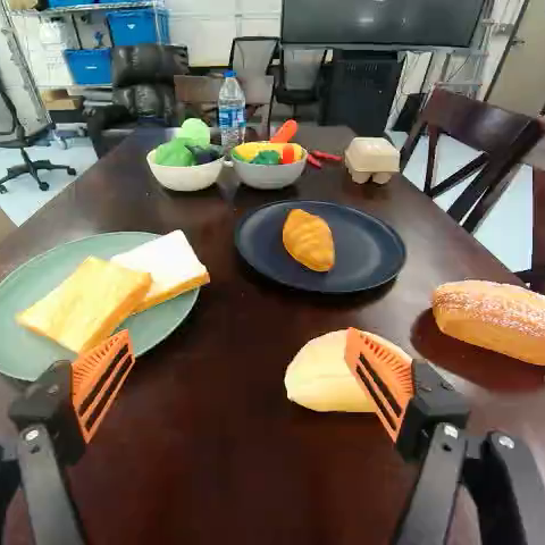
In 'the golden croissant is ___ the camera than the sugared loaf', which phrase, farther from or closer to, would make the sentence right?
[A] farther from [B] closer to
A
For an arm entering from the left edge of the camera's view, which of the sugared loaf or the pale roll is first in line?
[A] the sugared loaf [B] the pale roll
B
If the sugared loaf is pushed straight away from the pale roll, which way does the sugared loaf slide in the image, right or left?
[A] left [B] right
B
